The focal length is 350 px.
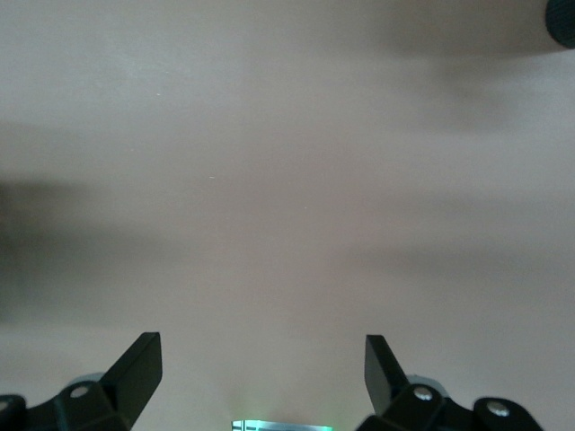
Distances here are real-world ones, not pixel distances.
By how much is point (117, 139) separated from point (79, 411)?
20.36 inches

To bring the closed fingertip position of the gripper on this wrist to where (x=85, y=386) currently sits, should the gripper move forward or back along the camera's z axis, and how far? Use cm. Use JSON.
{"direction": "back", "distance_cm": 4.3}

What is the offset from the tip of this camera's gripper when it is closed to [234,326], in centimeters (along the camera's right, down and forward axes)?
(-8.7, 13.5, 45.5)

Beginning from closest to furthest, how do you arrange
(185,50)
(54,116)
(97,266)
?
1. (185,50)
2. (54,116)
3. (97,266)

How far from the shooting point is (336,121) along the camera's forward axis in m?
0.51

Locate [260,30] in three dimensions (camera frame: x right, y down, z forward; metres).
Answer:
(-0.040, -0.261, 0.485)

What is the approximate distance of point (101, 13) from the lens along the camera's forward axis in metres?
0.49

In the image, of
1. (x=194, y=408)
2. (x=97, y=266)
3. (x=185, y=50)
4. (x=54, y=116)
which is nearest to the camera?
(x=185, y=50)

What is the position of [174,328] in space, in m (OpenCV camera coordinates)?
(-0.208, 0.202, 0.627)

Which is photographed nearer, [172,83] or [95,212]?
[172,83]

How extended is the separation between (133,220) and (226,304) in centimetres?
21.3

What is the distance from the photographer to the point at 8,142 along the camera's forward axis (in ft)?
1.80

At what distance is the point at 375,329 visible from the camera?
1.974 feet

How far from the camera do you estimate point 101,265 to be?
1.970ft

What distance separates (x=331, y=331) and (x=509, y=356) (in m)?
0.31

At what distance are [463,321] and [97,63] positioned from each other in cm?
71.1

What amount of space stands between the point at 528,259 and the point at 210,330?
0.55 metres

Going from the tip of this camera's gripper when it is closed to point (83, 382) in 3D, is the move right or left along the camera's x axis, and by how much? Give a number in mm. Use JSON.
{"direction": "left", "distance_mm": 64}

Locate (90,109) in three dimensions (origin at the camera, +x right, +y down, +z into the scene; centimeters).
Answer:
(-30.6, -16.4, 52.9)

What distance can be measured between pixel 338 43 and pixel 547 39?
282 millimetres

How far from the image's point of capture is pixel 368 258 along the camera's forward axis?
1.858 ft

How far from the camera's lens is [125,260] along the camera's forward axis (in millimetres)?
595

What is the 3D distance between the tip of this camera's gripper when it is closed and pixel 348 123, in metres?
0.41

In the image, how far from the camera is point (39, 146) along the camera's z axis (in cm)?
54.9

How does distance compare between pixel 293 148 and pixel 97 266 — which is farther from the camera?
pixel 97 266

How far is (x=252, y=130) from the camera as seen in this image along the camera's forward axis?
52.3 cm
